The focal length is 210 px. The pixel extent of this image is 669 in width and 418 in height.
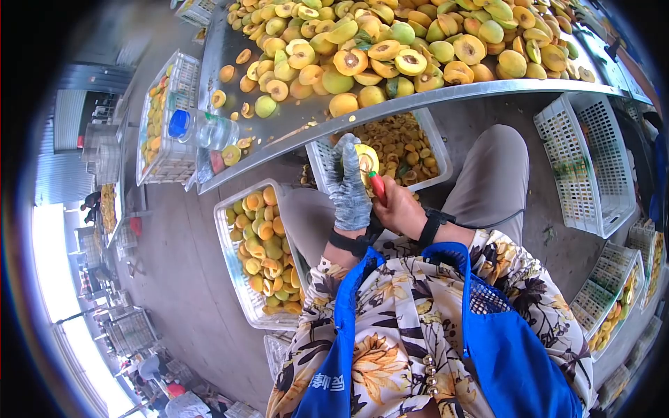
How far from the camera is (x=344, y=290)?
24.8cm

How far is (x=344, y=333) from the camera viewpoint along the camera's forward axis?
0.619 ft

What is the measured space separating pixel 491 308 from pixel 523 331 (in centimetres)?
5.3

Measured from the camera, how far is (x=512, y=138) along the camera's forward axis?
33.3 centimetres

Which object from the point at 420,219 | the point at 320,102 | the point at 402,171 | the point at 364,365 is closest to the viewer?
the point at 364,365

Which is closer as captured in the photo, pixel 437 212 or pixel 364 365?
pixel 364 365

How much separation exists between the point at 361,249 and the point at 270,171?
727 millimetres

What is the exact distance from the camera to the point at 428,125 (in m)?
0.503

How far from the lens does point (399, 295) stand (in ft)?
0.880

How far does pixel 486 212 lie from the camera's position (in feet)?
1.160

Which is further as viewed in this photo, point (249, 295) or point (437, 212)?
point (249, 295)

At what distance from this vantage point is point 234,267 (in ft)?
2.444

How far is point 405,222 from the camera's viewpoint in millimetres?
315

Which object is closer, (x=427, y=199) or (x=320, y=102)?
(x=320, y=102)

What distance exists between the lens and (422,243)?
1.026ft

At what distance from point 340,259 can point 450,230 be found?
0.174m

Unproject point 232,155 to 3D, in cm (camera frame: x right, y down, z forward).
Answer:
(-32.2, -15.8, 47.9)

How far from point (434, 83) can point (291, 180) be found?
2.341 feet

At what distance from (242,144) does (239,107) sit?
143 mm

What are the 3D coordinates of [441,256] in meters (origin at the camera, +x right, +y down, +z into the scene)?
(0.133, 0.062, 0.308)

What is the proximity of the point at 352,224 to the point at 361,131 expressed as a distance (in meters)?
0.545

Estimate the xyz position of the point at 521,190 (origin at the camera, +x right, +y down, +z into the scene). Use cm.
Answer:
(33.8, -5.2, 33.6)

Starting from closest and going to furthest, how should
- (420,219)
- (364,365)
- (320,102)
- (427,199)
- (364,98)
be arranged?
1. (364,365)
2. (420,219)
3. (364,98)
4. (320,102)
5. (427,199)
